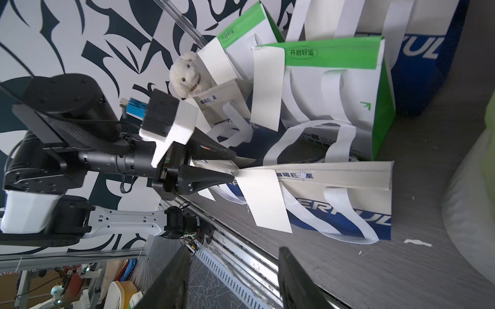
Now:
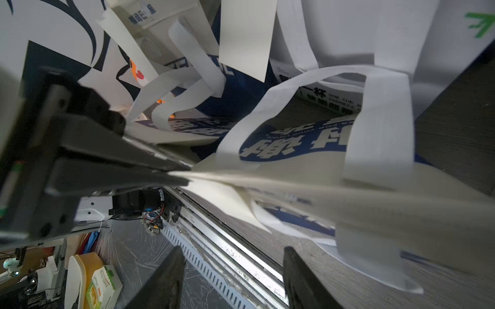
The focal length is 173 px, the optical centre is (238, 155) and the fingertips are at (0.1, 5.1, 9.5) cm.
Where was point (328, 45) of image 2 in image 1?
[311, 111]
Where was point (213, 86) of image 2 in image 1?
[245, 135]
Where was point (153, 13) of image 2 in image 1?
[214, 99]
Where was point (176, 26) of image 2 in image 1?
[227, 105]
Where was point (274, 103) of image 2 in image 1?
[291, 137]
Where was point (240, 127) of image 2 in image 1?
[275, 148]
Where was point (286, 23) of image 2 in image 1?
[286, 101]
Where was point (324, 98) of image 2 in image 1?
[319, 140]
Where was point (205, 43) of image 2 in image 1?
[242, 112]
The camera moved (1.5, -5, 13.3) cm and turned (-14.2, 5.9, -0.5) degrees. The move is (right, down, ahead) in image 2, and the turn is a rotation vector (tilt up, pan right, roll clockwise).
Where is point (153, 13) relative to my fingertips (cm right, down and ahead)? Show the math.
Match in image 1: (214, 99)
Lens distortion: small
With the camera's turn undone = (214, 99) rotated by (14.2, -5.9, 0.5) degrees = (192, 44)
Parallax in x = 192 - 153 = 39 px
Pixels from centre = 192 - 238 = -46 px
Depth = (focal length * move right - pixels from centre * move ahead) / parallax = (173 * 1.5 - (-46) * 13.3) / 39 = (259.5 - (-611.8)) / 39 = 871.3 / 39 = 22.3 cm
Right of the camera ≈ -11.0 cm
Down from the camera ≈ -17.1 cm
From the fingertips = (right, down, depth) - fingertips = (-11.0, -17.1, 22.3) - (0.1, 5.1, 9.5) = (-11.1, -22.2, 12.8) cm
Would closing now pinch that exact spot? no
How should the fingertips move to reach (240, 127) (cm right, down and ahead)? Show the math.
Match in image 1: (275, 148)
Lens distortion: small, but non-square pixels can throw off triangulation
Depth ≈ 14.9 cm
Right of the camera = (x - centre x) * depth / focal length = (240 - 238) * 14.9 / 173 = 0.2 cm
Down from the camera = (y - centre y) * depth / focal length = (127 - 155) * 14.9 / 173 = -2.4 cm
From the fingertips = (right, down, depth) - fingertips = (0.2, -2.4, 14.9) - (0.1, 5.1, 9.5) = (0.1, -7.5, 5.4) cm
Would closing now pinch that exact spot? no
